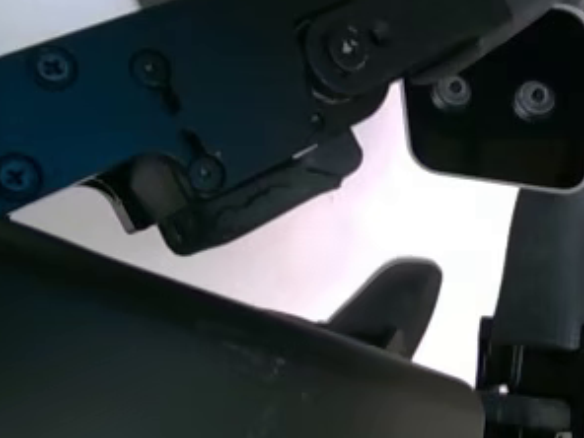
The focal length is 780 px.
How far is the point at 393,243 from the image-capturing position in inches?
12.61

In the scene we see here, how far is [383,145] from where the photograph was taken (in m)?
0.292

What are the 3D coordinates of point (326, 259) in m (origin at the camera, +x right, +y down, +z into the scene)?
(0.014, 0.015, 0.297)

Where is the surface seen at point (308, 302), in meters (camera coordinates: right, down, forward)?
(0.007, 0.032, 0.302)

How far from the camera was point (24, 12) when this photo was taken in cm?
19.1

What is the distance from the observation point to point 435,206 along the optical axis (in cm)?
32.9

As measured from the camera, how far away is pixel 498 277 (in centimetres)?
39.6

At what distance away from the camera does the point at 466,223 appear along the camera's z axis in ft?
1.159

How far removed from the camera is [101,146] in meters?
0.081

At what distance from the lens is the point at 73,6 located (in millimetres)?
197

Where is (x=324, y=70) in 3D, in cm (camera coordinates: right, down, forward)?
(0.4, -1.7, 8.9)

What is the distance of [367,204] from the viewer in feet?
0.985
